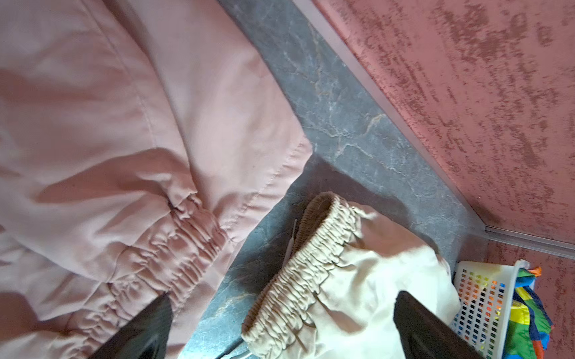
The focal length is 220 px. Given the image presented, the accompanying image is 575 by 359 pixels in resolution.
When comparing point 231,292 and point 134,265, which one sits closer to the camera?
point 134,265

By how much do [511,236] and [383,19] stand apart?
2.635 ft

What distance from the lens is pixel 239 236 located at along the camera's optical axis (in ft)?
0.63

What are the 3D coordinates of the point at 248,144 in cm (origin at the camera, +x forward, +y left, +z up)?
(18.7, 3.3, 2.7)

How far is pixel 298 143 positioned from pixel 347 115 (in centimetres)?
9.9

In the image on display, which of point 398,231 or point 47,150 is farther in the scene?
point 398,231

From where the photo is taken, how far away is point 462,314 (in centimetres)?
51.1

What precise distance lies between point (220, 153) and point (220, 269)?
0.09 metres

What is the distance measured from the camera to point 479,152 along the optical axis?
1.270ft

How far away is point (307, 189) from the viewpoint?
25.5 centimetres

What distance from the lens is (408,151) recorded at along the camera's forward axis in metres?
0.38

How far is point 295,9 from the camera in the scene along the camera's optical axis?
0.22 meters

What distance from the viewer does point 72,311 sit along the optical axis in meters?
0.13

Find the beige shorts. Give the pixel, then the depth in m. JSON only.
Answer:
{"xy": [364, 290], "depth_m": 0.236}

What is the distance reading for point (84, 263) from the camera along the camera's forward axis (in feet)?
0.41

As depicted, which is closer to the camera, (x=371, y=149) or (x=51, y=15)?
(x=51, y=15)

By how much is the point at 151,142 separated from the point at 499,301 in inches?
25.55

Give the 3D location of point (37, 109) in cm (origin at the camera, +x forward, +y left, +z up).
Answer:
(11.3, 12.9, 3.4)
